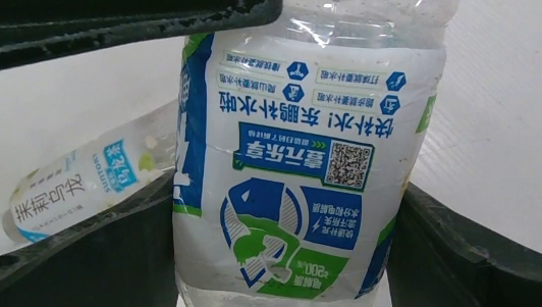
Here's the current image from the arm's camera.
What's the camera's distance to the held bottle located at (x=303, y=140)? That's 3.8 in.
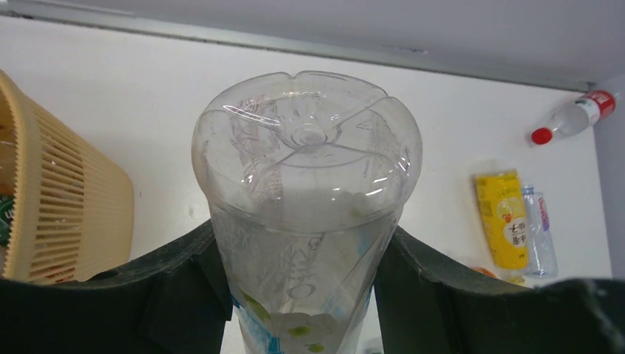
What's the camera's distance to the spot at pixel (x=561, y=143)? That's 26.6 in.
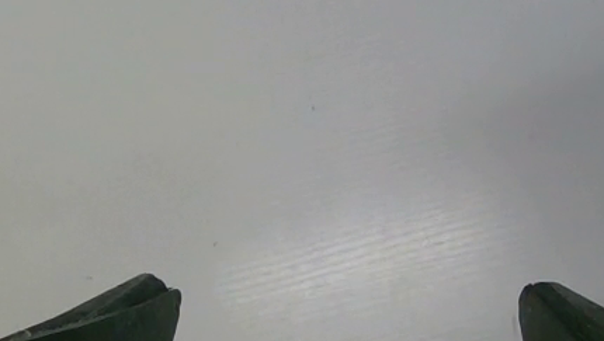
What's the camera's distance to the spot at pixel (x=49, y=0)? That's 20.8 in.
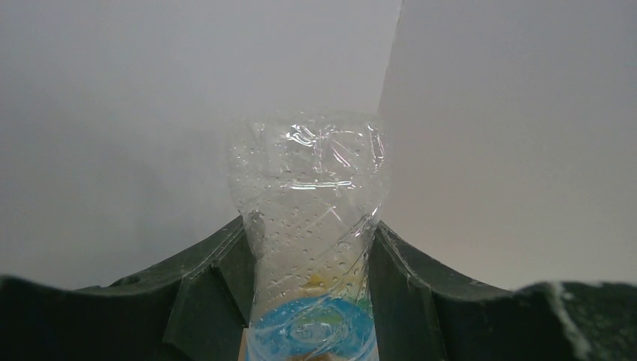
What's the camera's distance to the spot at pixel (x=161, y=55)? That's 13.0 in.
